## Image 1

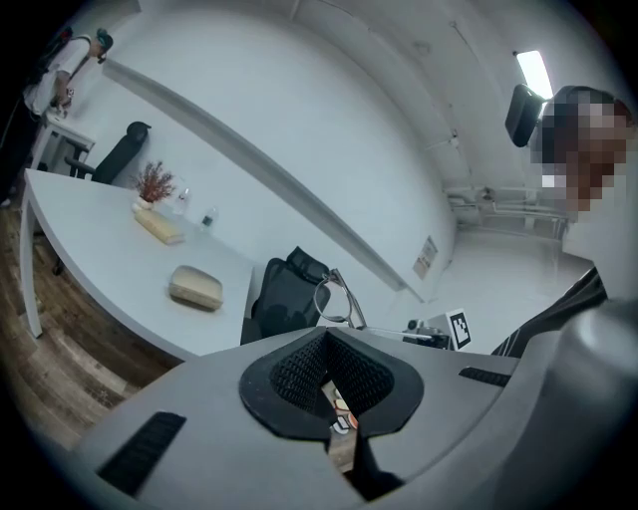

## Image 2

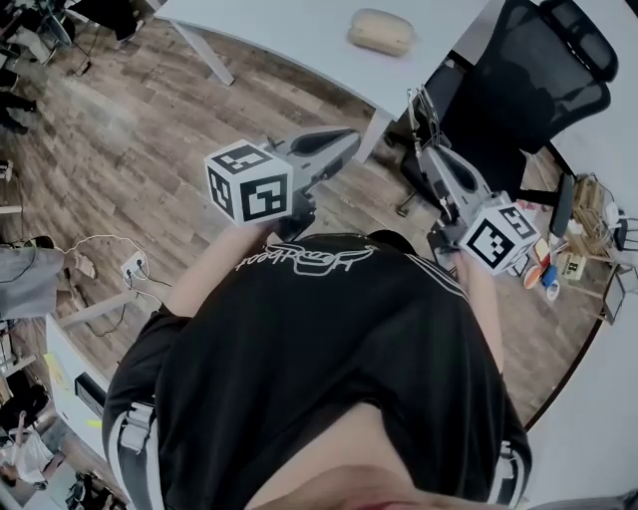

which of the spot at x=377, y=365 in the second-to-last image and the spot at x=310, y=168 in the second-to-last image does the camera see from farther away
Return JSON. {"result": "spot at x=310, y=168 in the second-to-last image"}
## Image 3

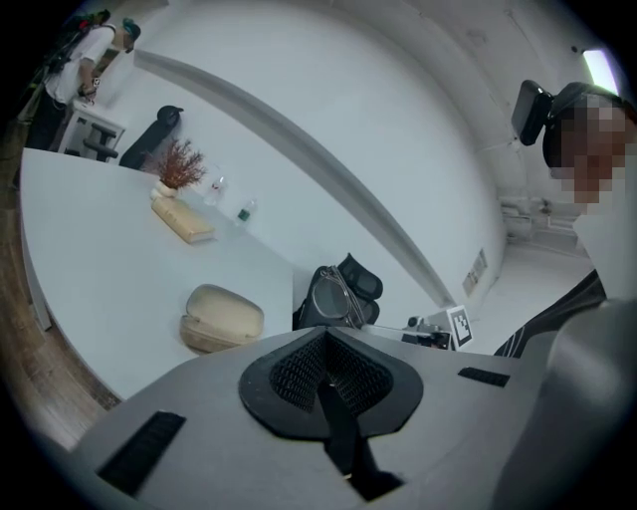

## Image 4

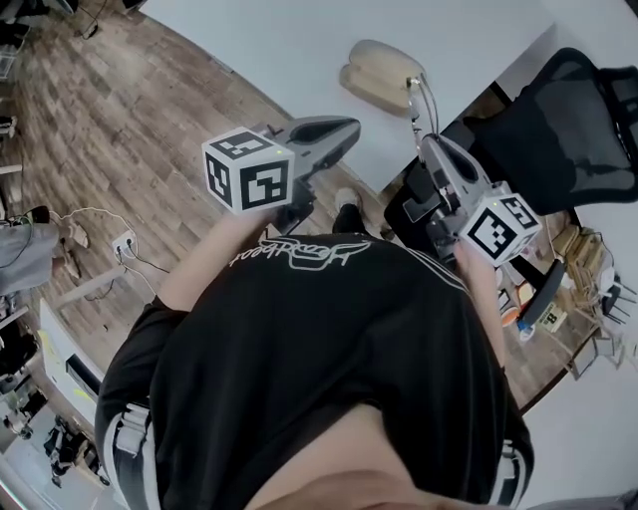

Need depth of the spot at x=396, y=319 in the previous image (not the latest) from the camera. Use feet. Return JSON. {"result_ft": 5}
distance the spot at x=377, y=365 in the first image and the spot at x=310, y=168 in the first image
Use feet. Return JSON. {"result_ft": 4}
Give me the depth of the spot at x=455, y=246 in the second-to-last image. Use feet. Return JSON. {"result_ft": 4}
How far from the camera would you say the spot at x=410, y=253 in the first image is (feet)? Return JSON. {"result_ft": 6}
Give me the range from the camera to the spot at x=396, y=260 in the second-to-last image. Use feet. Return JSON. {"result_ft": 4}
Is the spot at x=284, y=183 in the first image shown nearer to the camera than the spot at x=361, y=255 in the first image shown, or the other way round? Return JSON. {"result": "spot at x=284, y=183 in the first image shown"}
